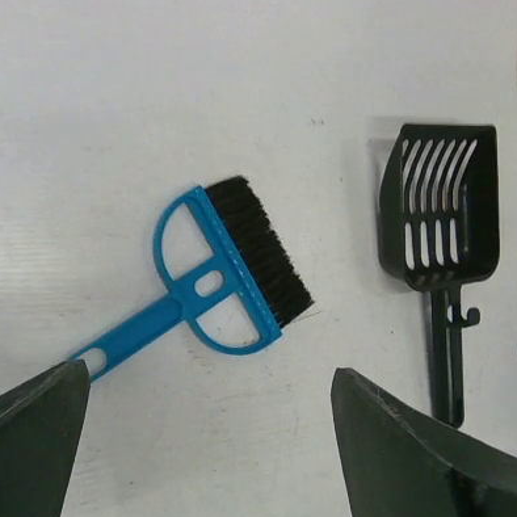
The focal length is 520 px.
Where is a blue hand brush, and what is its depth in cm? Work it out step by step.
Pixel: (251, 260)
Opposite edges: (101, 336), (278, 241)
Size in the image = √((278 − 101)² + (336 − 241)²) = 201 px
True size ≈ 12.6 cm
Distance from the camera = focal length × true size / size in the image = 520 × 12.6 / 201 = 32.6 cm
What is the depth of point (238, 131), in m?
0.323
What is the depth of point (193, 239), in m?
0.311
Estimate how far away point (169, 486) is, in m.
0.307
